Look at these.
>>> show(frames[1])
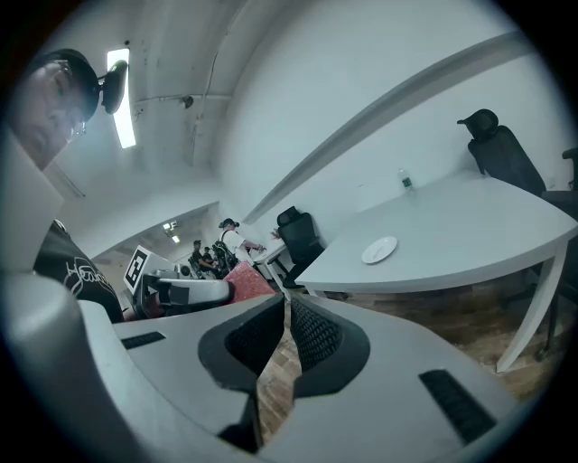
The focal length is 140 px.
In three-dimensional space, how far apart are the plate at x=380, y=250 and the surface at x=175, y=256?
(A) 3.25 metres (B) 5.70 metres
(B)
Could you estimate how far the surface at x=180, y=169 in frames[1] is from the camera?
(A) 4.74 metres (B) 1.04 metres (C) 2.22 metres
(C)
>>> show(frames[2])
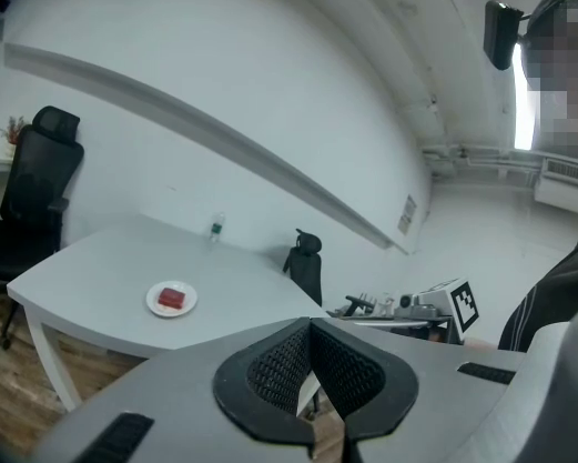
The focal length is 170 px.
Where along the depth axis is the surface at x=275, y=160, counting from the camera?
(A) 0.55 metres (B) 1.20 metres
(B)
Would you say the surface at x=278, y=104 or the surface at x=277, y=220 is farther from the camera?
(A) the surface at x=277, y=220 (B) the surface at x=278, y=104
(A)
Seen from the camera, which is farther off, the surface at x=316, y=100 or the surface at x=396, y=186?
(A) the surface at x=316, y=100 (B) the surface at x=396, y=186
(B)
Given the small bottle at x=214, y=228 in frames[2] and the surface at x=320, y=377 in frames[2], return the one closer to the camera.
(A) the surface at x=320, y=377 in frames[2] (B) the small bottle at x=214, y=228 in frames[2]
(A)
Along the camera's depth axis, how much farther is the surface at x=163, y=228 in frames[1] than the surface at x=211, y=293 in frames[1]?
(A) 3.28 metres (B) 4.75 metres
(A)
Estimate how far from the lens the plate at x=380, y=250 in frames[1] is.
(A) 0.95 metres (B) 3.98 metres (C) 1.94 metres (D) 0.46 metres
(D)
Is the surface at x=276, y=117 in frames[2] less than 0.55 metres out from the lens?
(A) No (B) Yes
(A)
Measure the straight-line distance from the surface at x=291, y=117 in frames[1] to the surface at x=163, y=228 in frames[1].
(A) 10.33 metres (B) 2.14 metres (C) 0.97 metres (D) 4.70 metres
(D)
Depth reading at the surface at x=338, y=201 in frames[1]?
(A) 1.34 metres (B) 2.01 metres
(A)
